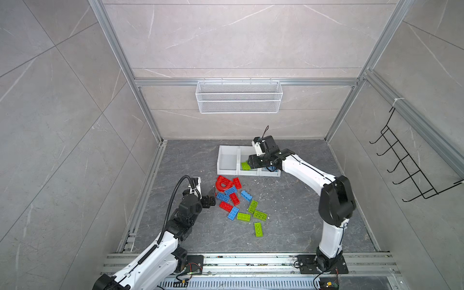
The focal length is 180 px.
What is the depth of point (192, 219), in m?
0.651
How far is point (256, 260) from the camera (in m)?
0.766
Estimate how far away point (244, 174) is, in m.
1.019
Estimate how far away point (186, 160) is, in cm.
111.7
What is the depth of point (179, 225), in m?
0.615
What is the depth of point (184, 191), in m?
0.769
